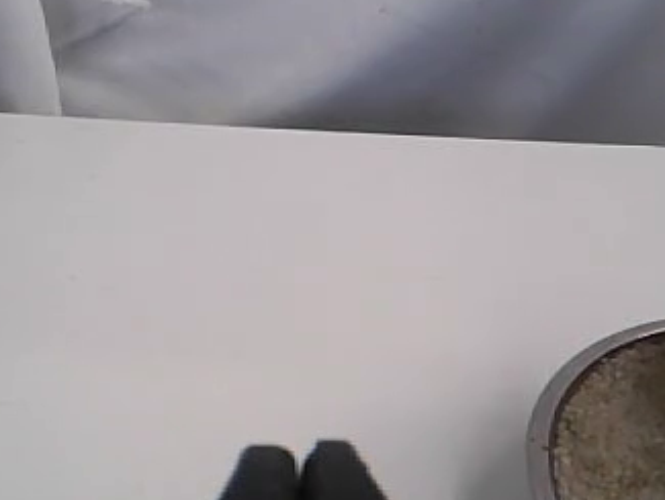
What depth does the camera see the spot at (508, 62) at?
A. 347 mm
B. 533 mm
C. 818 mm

C

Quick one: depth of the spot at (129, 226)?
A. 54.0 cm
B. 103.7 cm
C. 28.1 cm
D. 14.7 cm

A

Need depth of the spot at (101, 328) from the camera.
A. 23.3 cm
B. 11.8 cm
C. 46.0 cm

C

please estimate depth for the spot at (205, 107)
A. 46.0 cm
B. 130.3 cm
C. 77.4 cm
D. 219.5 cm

C

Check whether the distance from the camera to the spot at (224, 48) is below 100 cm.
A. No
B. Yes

B

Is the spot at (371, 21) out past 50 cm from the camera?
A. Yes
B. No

A

